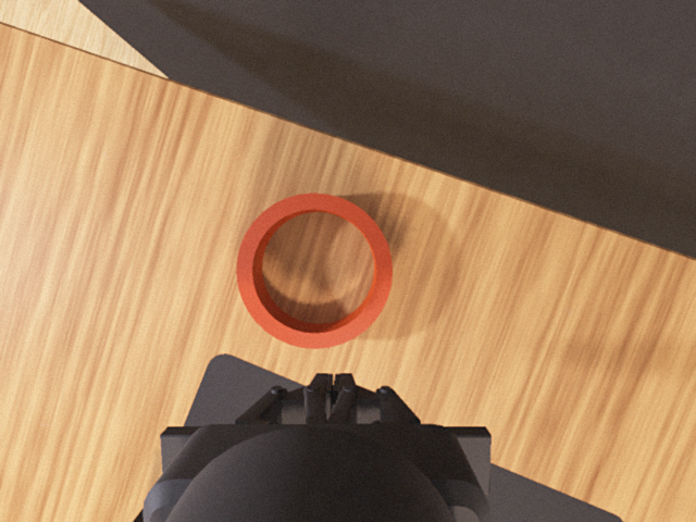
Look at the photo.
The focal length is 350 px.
Operator: How far to go forward till I'm level with the roll of tape seen at column 266, row 305, in meters? Just the number.
Robot: 0.06
Operator: How far must you still advance to be level with the point at column 631, row 260, in meters? Just the number.
Robot: 0.07
Operator: is the gripper right of the point at column 631, row 260
(yes/no)
Robot: no
